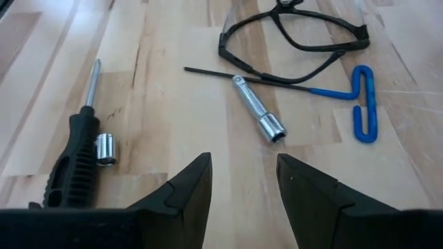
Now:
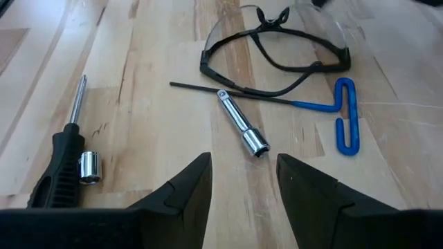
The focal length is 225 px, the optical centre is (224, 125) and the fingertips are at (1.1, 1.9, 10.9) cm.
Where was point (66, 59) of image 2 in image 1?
[78, 43]
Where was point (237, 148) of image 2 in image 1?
[254, 132]
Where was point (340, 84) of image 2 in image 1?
[358, 72]
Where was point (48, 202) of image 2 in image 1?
[67, 182]
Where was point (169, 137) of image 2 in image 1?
[184, 122]
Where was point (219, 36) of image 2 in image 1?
[234, 19]
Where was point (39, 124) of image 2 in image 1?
[54, 106]
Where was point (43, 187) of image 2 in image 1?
[62, 167]
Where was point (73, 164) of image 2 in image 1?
[89, 146]
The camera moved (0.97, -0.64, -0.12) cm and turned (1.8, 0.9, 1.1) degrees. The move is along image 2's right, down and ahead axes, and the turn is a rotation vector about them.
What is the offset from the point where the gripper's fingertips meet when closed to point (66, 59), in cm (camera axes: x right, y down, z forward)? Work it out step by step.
Match in image 1: (78, 43)
Lens distortion: small
With the camera's turn undone = (78, 43) rotated by (-1.8, -0.9, -1.1) degrees = (73, 53)
Parallax in x = 73 - 66 = 7 px, too small to triangulate
Estimated depth ~ 24.6 cm
Right of the camera ~ -17.5 cm
Down from the camera ~ -7.3 cm
From the fingertips = (right, down, depth) - fingertips = (-17.5, -7.3, 24.6) - (1.1, 1.9, 10.9) = (-18.6, -9.2, 13.7) cm
Would closing now pinch that exact spot? no
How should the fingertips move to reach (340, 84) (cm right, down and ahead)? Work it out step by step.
Match in image 1: (358, 72)
Lens distortion: small
With the camera's turn undone = (358, 72) rotated by (-1.8, -0.9, -1.1) degrees = (351, 77)
Parallax in x = 351 - 340 = 11 px
Pixels from centre = 351 - 224 = 127 px
Depth = (focal length * move right - pixels from centre * move ahead) / parallax = (225 * 0.97 - 127 * (-0.12)) / 11 = (218.25 - (-15.24)) / 11 = 233.49 / 11 = 21.2 cm
Right of the camera ~ 11.1 cm
Down from the camera ~ -3.9 cm
From the fingertips = (right, down, depth) - fingertips = (11.1, -3.9, 21.2) - (1.1, 1.9, 10.9) = (10.0, -5.8, 10.3) cm
Would closing now pinch that exact spot? no
